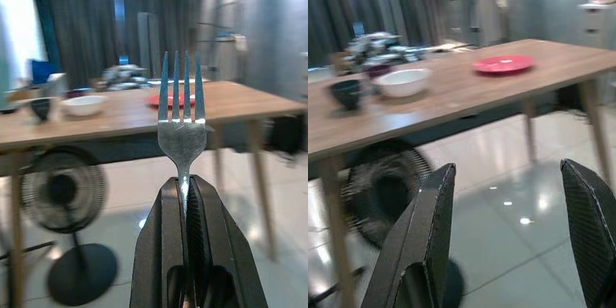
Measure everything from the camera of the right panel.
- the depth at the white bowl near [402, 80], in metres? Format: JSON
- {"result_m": 0.845}
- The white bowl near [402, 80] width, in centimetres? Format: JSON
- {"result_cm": 14.3}
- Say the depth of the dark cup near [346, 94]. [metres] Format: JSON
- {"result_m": 0.724}
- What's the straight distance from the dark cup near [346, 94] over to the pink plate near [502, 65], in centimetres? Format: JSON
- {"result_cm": 48.8}
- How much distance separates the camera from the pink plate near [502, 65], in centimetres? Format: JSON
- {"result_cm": 97.4}
